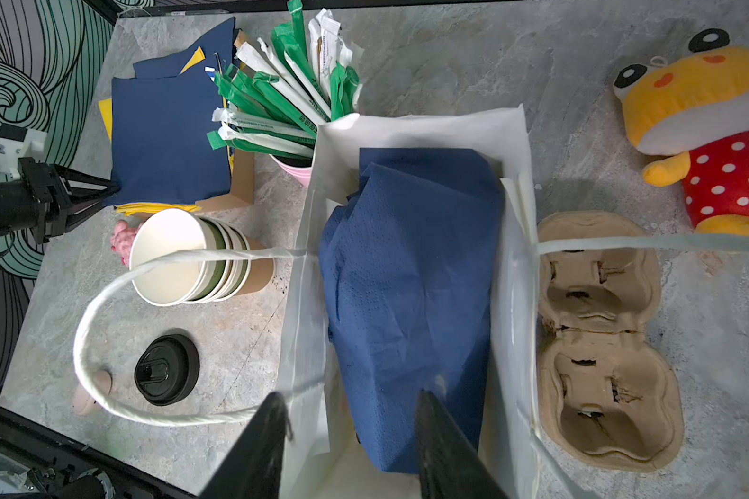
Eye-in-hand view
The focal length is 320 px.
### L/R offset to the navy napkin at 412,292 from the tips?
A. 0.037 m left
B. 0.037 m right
B. 0.037 m right

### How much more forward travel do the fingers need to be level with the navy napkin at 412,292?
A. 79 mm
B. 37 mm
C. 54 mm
A. 79 mm

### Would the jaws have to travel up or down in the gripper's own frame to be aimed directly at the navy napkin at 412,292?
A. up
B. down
B. down

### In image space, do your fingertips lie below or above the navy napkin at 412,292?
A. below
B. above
A. below

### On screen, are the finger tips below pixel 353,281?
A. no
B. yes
B. yes

